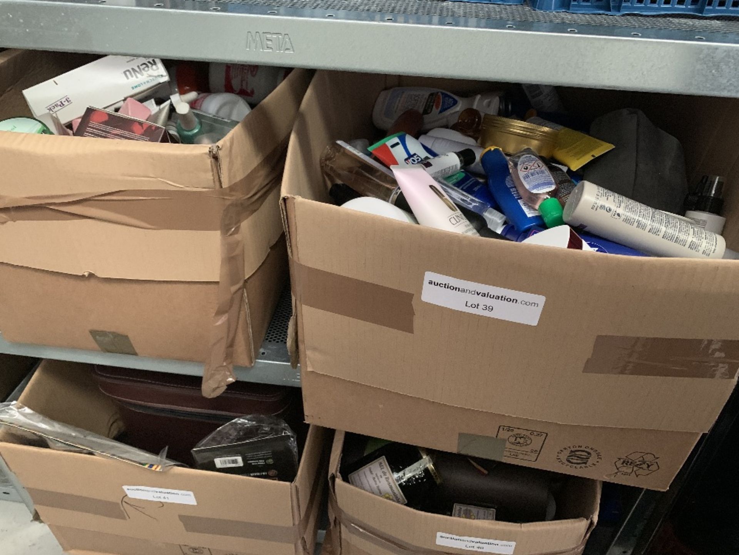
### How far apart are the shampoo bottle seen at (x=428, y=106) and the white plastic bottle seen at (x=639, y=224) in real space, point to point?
It comes to 43cm.

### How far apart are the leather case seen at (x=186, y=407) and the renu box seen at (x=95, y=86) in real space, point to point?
It comes to 48cm.

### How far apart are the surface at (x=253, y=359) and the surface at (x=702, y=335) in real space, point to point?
It comes to 53cm.

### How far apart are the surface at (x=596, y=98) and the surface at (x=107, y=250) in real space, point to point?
It comes to 74cm.

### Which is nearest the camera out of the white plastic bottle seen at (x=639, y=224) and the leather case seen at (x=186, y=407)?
The closer one is the white plastic bottle.

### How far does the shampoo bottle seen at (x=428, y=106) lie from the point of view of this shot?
That's 115cm.

